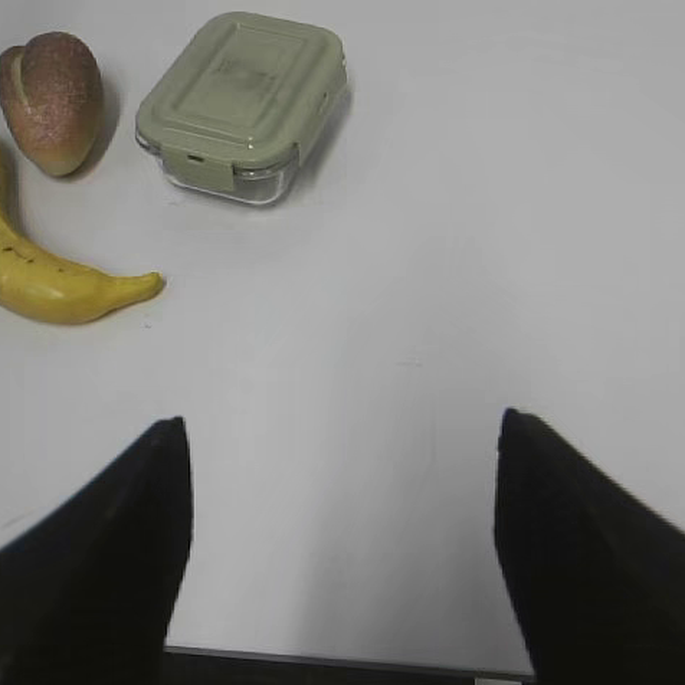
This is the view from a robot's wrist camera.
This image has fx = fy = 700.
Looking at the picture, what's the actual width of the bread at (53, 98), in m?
around 0.063 m
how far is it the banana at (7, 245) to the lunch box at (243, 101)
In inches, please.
around 6.3 in
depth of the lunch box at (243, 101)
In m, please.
around 0.431 m
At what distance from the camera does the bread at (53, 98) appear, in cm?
around 44.1 cm
